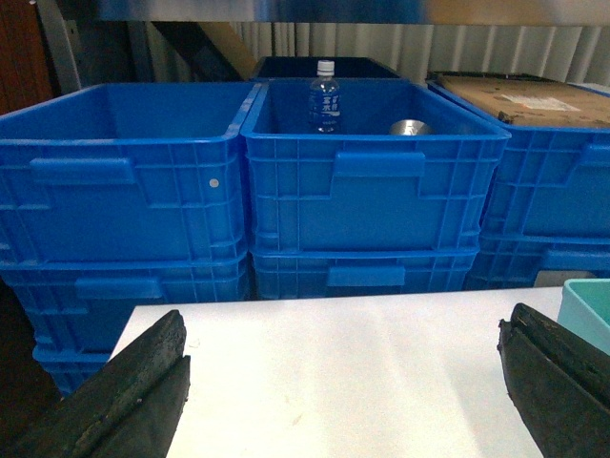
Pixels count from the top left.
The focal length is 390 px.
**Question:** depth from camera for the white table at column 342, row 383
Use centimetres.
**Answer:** 39.7 centimetres.

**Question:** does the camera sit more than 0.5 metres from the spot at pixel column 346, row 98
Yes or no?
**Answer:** Yes.

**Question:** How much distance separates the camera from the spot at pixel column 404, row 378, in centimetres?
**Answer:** 40.2 centimetres.

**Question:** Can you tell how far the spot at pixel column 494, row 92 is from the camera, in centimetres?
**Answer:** 72.6 centimetres.

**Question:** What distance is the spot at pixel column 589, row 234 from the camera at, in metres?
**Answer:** 0.554 metres.

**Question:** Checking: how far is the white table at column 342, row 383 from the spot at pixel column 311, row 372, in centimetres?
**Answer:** 3.5 centimetres.

